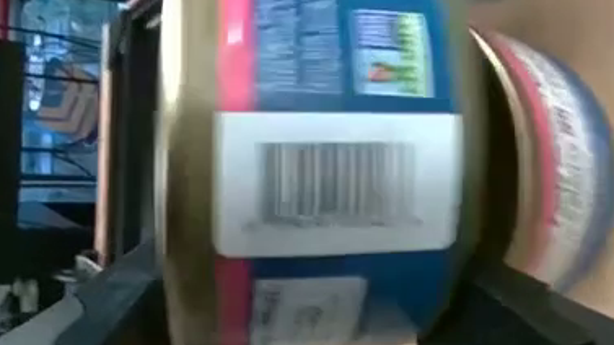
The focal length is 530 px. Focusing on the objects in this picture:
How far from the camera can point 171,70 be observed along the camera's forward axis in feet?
0.230

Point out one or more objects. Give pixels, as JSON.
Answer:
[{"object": "blue-labelled can", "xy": [554, 173]}]

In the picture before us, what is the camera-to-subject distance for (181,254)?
73 mm

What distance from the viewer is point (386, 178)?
75 millimetres

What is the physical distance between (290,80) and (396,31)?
0.018 meters

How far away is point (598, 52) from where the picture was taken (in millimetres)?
136

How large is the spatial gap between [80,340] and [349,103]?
1.79 inches

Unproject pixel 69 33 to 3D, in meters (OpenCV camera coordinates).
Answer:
(-1.271, -0.743, 2.677)

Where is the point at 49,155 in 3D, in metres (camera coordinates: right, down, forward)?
(-1.468, -0.096, 2.862)

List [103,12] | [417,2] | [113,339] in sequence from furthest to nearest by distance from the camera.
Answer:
1. [103,12]
2. [417,2]
3. [113,339]

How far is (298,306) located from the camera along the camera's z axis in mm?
80

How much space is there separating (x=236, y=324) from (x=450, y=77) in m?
0.049

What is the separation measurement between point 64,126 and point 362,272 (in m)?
3.163

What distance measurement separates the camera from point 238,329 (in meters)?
0.081

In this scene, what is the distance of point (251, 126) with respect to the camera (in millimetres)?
70

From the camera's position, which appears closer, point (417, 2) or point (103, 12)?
point (417, 2)

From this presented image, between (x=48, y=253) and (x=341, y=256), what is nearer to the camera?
(x=341, y=256)

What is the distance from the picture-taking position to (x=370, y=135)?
0.243ft
